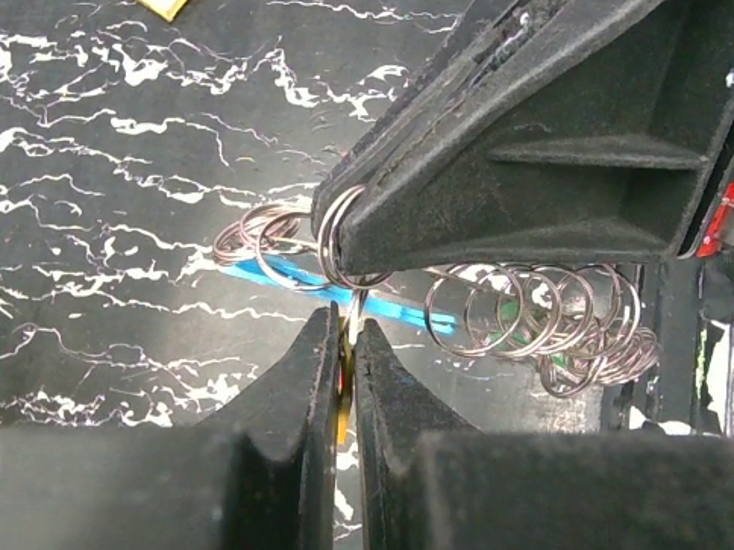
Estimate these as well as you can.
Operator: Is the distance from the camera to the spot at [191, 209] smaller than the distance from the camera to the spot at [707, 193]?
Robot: no
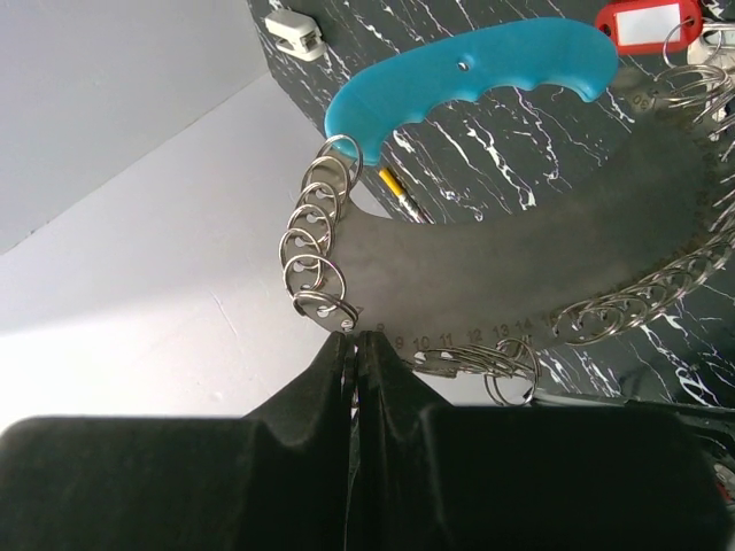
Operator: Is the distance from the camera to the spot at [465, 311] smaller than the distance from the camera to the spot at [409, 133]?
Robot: yes
